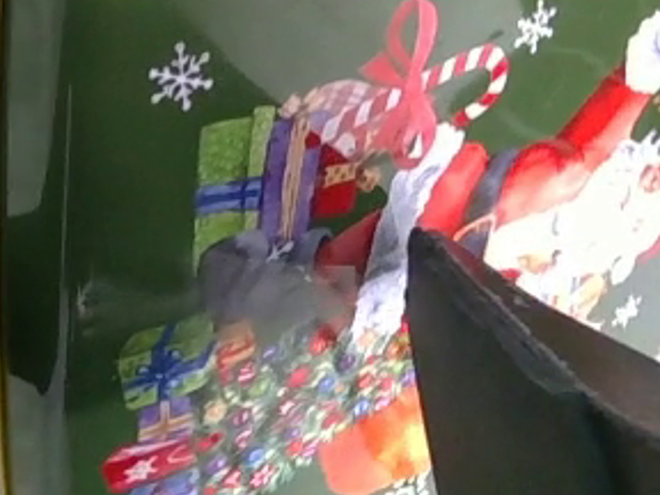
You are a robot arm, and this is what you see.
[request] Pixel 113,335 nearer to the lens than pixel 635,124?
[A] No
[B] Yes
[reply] B
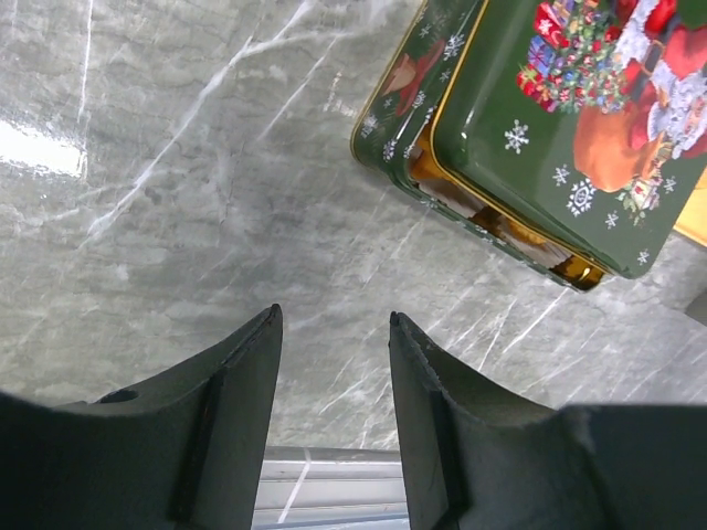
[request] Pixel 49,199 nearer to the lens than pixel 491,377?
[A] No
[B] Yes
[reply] B
